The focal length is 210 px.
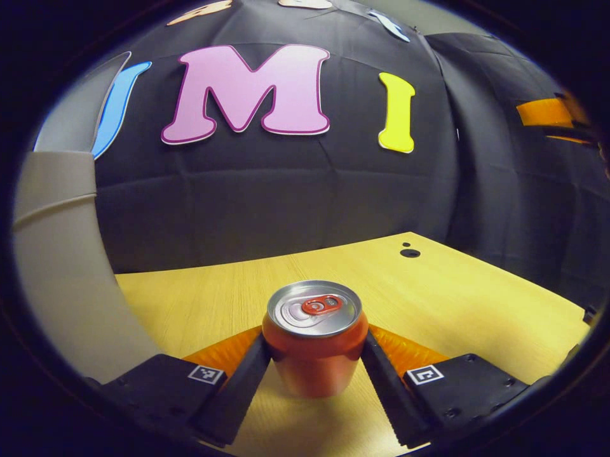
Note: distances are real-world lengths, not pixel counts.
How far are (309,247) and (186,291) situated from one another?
329 mm

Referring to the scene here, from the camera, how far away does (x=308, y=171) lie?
1.446 ft

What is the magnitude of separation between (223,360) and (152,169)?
429 mm

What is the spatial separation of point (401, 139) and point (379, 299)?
1.562 ft

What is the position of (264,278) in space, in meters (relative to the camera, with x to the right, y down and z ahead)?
(-0.089, 0.122, 0.422)

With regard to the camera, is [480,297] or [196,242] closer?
[480,297]

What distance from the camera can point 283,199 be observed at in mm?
454

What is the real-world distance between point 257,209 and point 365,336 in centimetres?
38.8

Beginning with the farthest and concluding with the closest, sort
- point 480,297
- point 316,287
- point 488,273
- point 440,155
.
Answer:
point 440,155
point 488,273
point 480,297
point 316,287

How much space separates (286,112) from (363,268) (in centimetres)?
43.1

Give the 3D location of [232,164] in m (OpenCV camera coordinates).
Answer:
(-0.151, -0.151, 0.382)

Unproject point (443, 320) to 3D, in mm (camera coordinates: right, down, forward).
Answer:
(227, 171, 244)

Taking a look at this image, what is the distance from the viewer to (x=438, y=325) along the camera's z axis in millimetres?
235

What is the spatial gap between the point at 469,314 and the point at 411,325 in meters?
0.13

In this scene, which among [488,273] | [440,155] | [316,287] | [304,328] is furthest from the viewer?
[440,155]

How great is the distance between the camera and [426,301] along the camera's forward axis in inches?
11.93

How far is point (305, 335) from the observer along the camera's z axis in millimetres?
91

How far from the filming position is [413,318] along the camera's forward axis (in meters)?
0.26

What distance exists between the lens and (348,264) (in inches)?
18.45

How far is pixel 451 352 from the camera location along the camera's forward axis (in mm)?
174

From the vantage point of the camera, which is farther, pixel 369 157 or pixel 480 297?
pixel 369 157

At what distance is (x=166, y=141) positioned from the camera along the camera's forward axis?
30.7 centimetres

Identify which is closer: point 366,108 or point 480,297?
point 480,297
